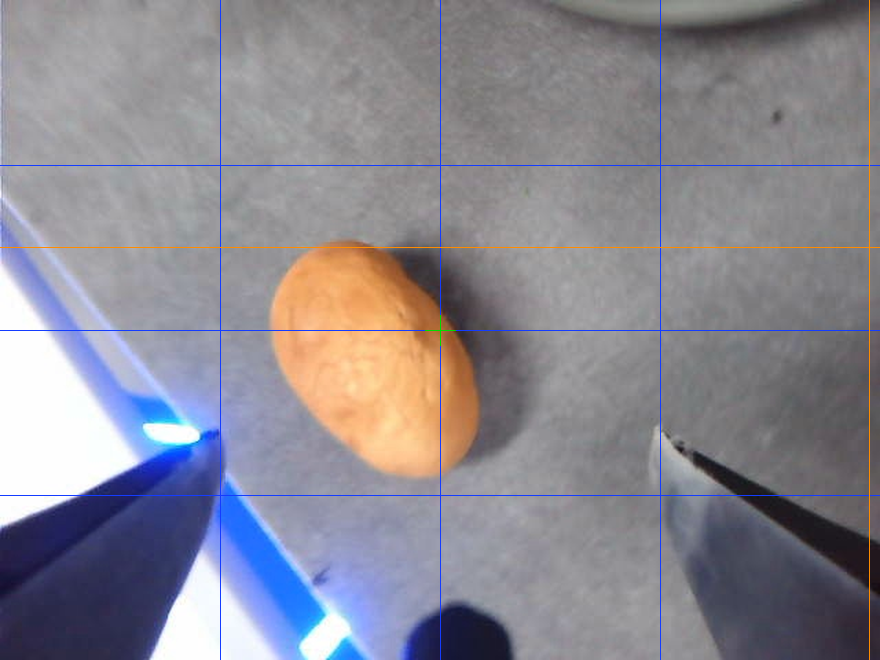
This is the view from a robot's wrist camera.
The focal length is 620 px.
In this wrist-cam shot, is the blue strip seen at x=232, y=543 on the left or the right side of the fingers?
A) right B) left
B) left

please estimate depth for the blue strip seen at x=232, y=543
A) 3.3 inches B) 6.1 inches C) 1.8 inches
A) 3.3 inches

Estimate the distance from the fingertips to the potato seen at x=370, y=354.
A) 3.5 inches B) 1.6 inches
A) 3.5 inches

